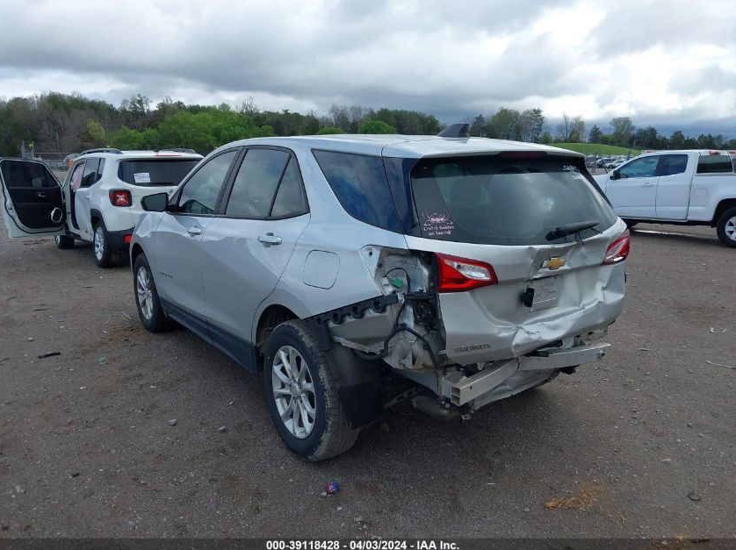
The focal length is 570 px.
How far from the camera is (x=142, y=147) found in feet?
234

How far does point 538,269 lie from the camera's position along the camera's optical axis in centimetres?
286

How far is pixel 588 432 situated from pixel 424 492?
4.35ft

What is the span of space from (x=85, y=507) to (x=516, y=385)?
2400 mm

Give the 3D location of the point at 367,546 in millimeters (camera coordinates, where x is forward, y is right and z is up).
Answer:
(2693, -2, -1297)

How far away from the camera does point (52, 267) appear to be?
918 centimetres

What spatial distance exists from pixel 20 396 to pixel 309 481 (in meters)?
2.51

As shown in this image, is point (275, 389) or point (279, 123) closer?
point (275, 389)

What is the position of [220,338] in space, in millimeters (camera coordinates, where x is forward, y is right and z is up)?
(4130, -1075, -462)

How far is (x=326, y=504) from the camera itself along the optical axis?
2.98m

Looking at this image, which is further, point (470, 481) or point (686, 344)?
point (686, 344)

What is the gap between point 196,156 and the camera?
910 centimetres

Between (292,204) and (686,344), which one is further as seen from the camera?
(686,344)

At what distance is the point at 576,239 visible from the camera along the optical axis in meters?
3.05

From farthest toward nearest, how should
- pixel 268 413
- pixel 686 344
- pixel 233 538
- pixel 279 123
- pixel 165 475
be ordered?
pixel 279 123
pixel 686 344
pixel 268 413
pixel 165 475
pixel 233 538

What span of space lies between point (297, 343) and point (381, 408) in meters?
0.59

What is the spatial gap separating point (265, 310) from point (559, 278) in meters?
1.74

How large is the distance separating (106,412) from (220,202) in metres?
1.69

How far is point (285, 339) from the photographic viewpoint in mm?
3264

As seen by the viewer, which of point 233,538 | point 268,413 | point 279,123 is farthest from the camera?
point 279,123

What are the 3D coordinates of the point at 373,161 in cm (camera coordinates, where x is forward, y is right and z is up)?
(303, 3, 61)

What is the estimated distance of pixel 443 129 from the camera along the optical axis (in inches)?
149

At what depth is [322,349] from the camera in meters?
3.05
